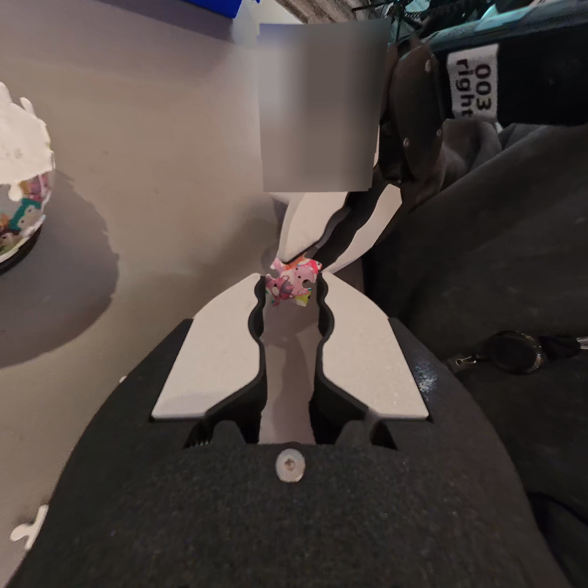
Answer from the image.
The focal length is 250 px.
Measure how far the surface at 289,403 and the surface at 19,38 are from each other. Use millimeters. About 339mm
So how far away from us is the surface at 115,47 in this picture? Use millimeters. About 213mm
Please give distance of the surface at 13,341 from the surface at 185,420. Use millimeters. About 149mm
The surface at 289,403 farther than the surface at 185,420 by? Use millimeters. About 149mm
Depth estimate for the surface at 492,168, please. Use millimeters. About 264mm
Which one's further back, the surface at 517,243 or the surface at 13,341? The surface at 517,243
What's the distance to the surface at 19,38 from the camera position? Use millimeters. About 177mm
